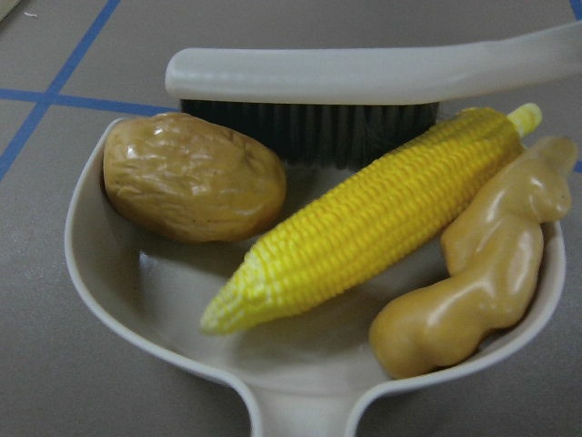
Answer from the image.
Camera-to-point (374, 56) range?
[A] 9 cm
[B] 38 cm
[C] 18 cm
[D] 4 cm
C

Camera distance of point (398, 208)?
[A] 18 cm
[B] 33 cm
A

Point (183, 63) is how far from the camera?
[A] 19 cm
[B] 37 cm
A

I want to know how far point (396, 369) is from point (77, 217).
[A] 21 cm
[B] 15 cm
B

Point (77, 217) is how far from the camera?
[A] 19 cm
[B] 9 cm
A

Depth of point (396, 369) from the viewer?
[A] 35 cm
[B] 72 cm
[C] 17 cm
C

